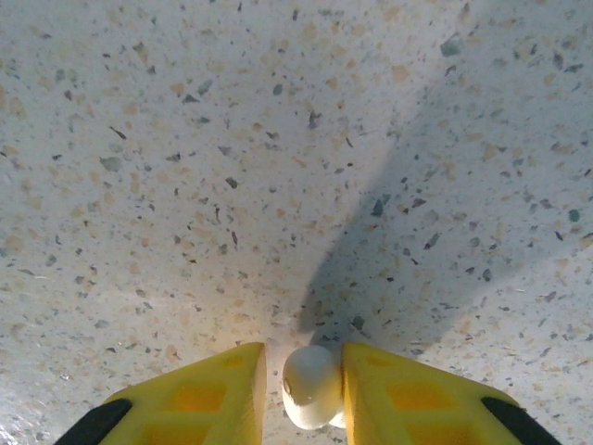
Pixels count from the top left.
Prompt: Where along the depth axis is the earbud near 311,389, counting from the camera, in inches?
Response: 3.3 inches

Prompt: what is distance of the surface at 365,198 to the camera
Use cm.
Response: 8.5 centimeters

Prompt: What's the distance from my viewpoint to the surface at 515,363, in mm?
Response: 101 millimeters

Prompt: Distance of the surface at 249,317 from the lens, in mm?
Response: 95 millimeters

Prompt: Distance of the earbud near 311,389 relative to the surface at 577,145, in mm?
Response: 83 millimeters

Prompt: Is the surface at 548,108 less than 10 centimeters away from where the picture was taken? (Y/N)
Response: Y

